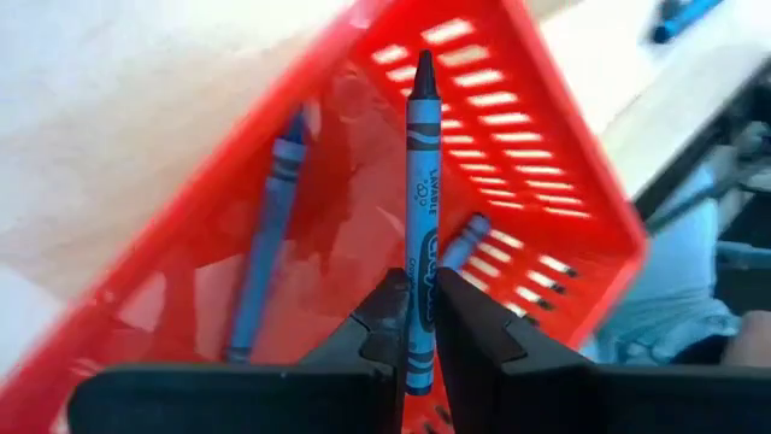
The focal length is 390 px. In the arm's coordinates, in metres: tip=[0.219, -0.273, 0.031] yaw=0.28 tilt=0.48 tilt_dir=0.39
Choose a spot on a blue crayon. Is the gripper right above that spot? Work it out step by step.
Blue crayon: at (421, 217)
Where the gripper would land: (368, 246)
Error right in the picture ≈ -0.007 m, ignoring height (the point only appears right of the landing spot because of the viewpoint)
Error up in the picture ≈ 0.024 m
Picture right, in the arm's axes = (cos(yaw), sin(yaw)) = (cos(0.28), sin(0.28)) = (0.961, 0.276)
Picture up, in the arm's axes = (-sin(yaw), cos(yaw)) = (-0.276, 0.961)
Move = error right × picture right + error up × picture up = -0.007 × (0.961, 0.276) + 0.024 × (-0.276, 0.961) = (-0.013, 0.021) m
Goal = tip + move = (0.219, -0.273) + (-0.013, 0.021) = (0.206, -0.252) m
Length of the move = √((-0.013)² + 0.021²) = 0.025 m
Lined up (within 0.02 m)? 0.025 ≥ 0.02, so no
